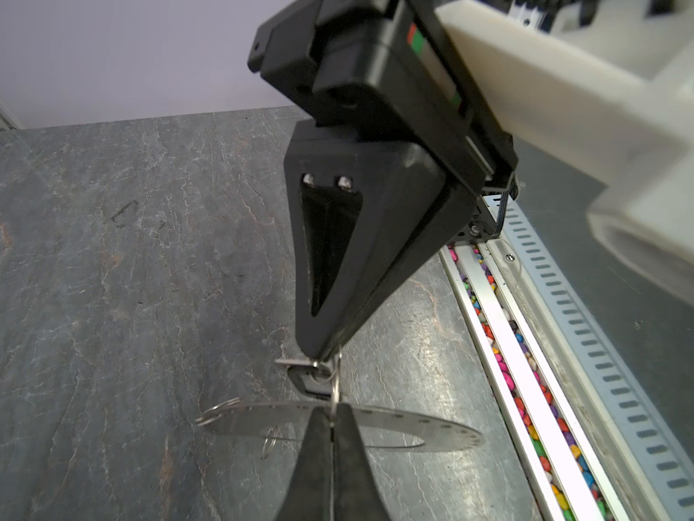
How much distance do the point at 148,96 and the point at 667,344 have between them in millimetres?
839

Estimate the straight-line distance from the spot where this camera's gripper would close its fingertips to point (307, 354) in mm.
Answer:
23

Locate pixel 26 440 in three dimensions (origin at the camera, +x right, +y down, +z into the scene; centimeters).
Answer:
(-28.8, 15.1, 24.2)

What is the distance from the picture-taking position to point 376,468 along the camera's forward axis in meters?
0.250

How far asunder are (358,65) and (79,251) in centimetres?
45.6

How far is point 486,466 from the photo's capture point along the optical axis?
0.256 m

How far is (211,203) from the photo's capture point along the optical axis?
1.339ft

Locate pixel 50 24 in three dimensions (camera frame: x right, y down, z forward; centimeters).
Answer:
(-48.6, -36.0, 43.6)

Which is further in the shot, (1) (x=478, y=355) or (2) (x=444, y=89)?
(1) (x=478, y=355)

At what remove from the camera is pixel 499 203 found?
0.421 m

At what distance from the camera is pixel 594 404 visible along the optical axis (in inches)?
11.39

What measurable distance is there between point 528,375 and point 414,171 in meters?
0.303

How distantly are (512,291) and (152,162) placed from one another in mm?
550

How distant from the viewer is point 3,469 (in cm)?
23.0

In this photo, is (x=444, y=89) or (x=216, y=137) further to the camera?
(x=216, y=137)

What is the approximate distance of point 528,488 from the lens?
25.0 centimetres

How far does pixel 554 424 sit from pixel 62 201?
65.7cm

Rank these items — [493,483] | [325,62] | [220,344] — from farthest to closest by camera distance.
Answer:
1. [220,344]
2. [493,483]
3. [325,62]

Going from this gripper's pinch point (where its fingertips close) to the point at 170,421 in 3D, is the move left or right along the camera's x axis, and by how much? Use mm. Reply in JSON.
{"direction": "left", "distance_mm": 155}

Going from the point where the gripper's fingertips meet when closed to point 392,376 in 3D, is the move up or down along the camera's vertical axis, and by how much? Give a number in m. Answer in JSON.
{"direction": "down", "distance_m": 0.057}

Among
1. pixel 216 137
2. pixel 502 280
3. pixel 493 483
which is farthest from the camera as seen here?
pixel 216 137

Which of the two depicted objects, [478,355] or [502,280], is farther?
[502,280]

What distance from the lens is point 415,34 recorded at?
69 millimetres

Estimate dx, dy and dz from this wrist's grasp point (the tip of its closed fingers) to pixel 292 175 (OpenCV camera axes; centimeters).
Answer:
(-1.4, -8.0, 1.7)

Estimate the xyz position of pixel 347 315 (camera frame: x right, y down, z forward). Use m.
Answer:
(0.000, 0.017, 0.100)

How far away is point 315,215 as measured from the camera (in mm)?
115

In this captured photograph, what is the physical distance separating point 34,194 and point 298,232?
547mm
